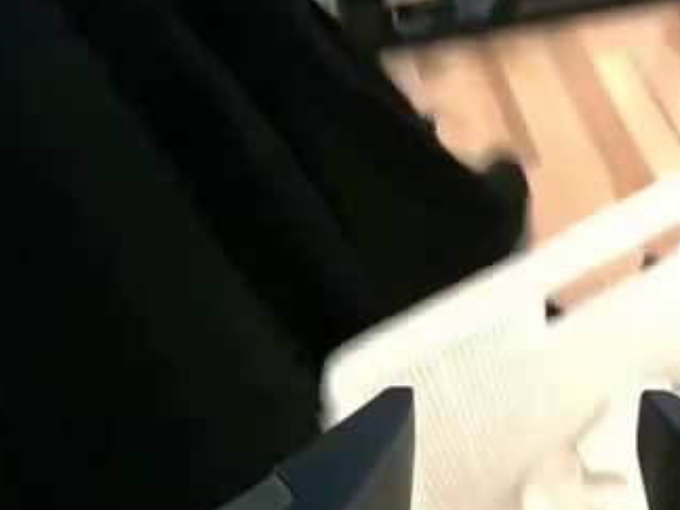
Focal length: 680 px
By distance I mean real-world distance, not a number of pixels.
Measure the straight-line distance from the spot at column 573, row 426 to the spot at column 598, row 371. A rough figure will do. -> 5 cm
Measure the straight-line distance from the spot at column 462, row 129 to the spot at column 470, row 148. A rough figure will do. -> 3 cm
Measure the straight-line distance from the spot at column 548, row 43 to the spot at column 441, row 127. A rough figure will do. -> 17 cm
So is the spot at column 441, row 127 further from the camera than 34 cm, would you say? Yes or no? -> yes
